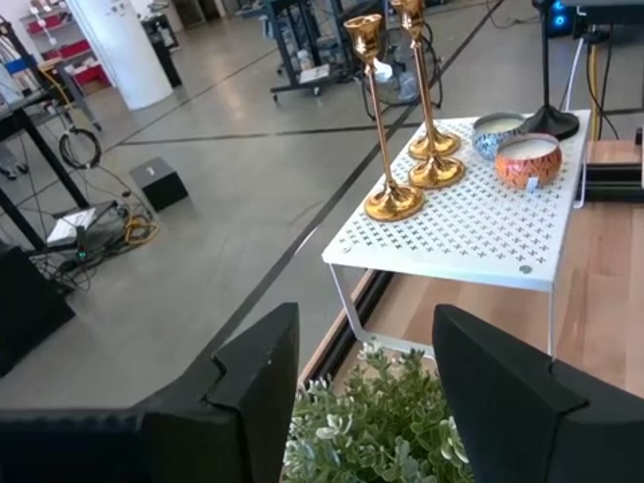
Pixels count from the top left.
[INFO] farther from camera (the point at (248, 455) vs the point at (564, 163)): the point at (564, 163)
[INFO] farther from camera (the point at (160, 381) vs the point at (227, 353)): the point at (160, 381)
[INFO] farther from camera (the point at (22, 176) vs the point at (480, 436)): the point at (22, 176)
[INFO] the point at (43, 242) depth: 340.5 cm
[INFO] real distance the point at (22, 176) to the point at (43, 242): 165.8 cm
